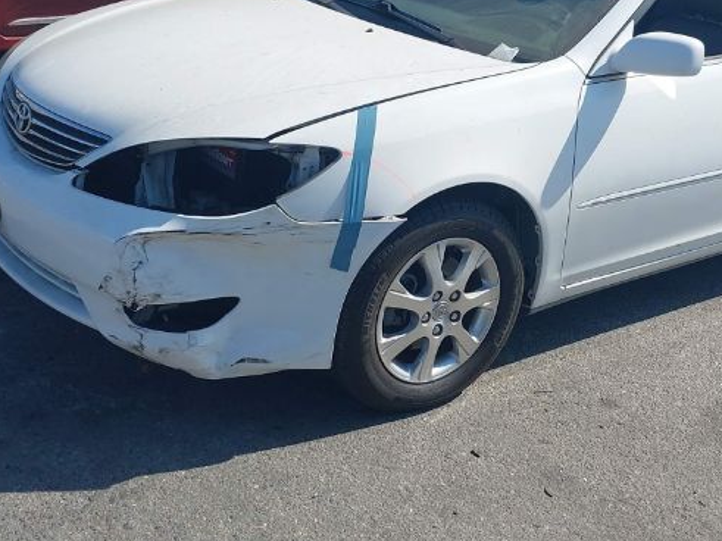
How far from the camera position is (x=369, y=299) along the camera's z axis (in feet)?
10.7

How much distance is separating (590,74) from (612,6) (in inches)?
12.8

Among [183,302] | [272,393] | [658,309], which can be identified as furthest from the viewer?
[658,309]

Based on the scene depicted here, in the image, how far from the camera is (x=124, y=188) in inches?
123

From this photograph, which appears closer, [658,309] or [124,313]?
[124,313]

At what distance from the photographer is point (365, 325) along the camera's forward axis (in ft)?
10.8

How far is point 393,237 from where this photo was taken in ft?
10.5

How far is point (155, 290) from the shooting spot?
304 cm

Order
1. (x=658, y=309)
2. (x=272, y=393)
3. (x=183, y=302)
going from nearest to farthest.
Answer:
(x=183, y=302) → (x=272, y=393) → (x=658, y=309)

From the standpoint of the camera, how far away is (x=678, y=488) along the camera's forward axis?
335 centimetres

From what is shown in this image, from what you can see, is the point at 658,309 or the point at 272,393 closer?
the point at 272,393

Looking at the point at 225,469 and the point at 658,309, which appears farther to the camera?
the point at 658,309

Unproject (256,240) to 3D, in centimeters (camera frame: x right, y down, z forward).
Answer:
(-29, -9, 304)

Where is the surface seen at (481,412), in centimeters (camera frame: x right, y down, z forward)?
(41, 48, 365)

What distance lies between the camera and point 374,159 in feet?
10.2

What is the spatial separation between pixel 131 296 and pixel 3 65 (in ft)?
4.45

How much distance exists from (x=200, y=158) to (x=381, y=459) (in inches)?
42.0

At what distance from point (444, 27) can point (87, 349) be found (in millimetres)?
1689

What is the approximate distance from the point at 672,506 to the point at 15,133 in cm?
237

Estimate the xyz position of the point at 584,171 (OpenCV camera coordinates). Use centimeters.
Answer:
(77, -34, 362)

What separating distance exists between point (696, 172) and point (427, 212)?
1.33 metres

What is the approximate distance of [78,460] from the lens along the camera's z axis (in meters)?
3.18

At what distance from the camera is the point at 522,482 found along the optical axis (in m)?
3.29
